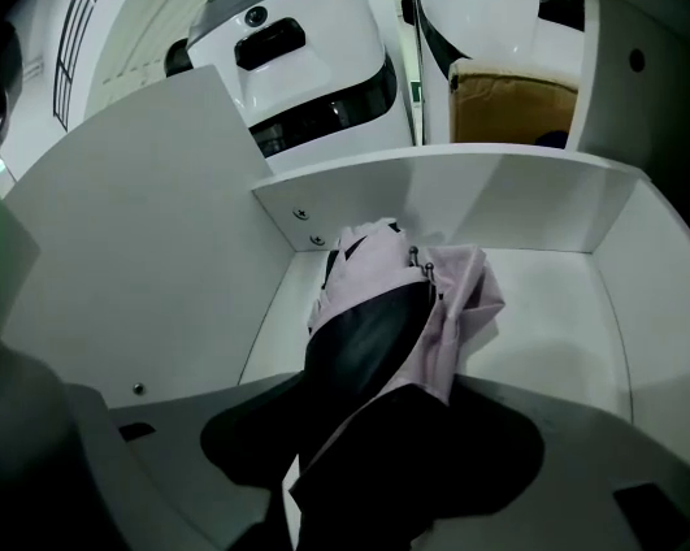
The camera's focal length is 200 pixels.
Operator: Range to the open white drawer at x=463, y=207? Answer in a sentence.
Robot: The scene depth at the open white drawer at x=463, y=207 is 0.12 meters.
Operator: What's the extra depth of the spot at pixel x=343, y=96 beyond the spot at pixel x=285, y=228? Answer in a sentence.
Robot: The extra depth of the spot at pixel x=343, y=96 over the spot at pixel x=285, y=228 is 0.20 meters.
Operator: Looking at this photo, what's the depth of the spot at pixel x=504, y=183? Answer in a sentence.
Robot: Along the camera's viewing axis, the spot at pixel x=504, y=183 is 0.10 meters out.
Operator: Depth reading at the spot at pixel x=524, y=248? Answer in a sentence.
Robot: The distance between the lens and the spot at pixel x=524, y=248 is 0.13 meters.
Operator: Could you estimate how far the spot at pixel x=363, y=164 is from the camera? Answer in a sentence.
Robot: Seen from the camera, the spot at pixel x=363, y=164 lies at a depth of 0.12 meters.
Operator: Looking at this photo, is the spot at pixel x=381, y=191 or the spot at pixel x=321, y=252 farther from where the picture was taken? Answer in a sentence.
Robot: Measured from the camera, the farther of the spot at pixel x=381, y=191 and the spot at pixel x=321, y=252 is the spot at pixel x=321, y=252.
